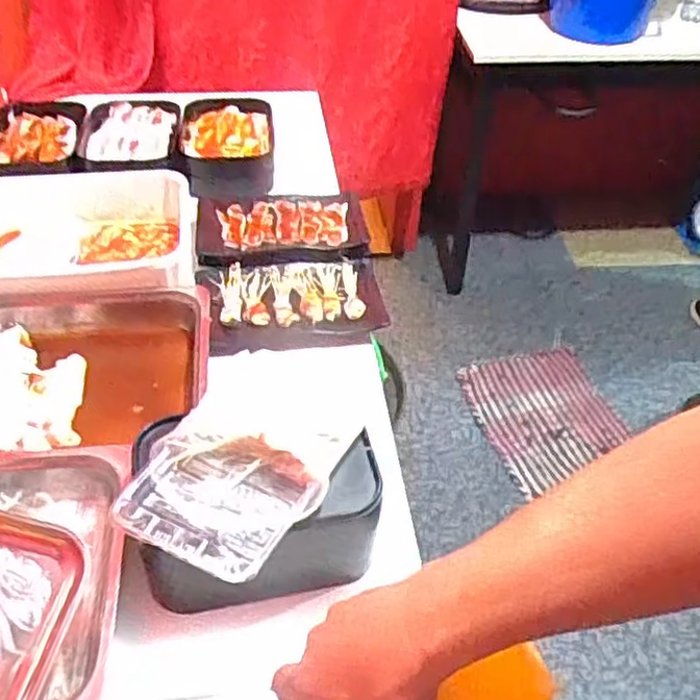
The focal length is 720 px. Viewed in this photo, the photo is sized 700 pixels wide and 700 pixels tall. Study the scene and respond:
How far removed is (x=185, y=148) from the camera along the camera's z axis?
124.1 centimetres

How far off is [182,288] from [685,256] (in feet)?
6.903

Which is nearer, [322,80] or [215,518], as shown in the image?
[215,518]

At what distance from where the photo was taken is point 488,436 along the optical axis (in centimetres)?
188.6

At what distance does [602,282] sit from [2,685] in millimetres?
2163

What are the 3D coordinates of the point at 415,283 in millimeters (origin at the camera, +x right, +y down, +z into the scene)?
(216, -219, 2393)

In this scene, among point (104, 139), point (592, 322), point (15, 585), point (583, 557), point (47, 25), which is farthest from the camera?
point (592, 322)

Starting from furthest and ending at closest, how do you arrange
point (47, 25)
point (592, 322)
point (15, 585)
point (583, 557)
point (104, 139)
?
point (592, 322)
point (47, 25)
point (104, 139)
point (15, 585)
point (583, 557)

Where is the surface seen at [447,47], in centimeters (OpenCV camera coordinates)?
(25.9, -80.5, 191.9)

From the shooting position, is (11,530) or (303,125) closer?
(11,530)

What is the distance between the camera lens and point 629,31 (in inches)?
76.27

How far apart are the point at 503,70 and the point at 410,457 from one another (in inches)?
41.50

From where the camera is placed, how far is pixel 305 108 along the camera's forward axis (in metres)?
1.659

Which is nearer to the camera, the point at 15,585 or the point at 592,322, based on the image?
the point at 15,585

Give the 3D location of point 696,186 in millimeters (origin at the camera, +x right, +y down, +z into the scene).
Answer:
(1185, -558, 2469)

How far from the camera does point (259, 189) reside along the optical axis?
118.3cm

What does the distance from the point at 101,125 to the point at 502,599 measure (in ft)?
3.972

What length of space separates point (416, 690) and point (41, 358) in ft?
2.315

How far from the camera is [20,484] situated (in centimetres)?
73.9

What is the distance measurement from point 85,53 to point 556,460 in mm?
1500

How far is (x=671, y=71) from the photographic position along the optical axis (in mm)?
1953

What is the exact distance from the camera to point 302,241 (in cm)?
107.1

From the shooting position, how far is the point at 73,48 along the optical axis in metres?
1.632
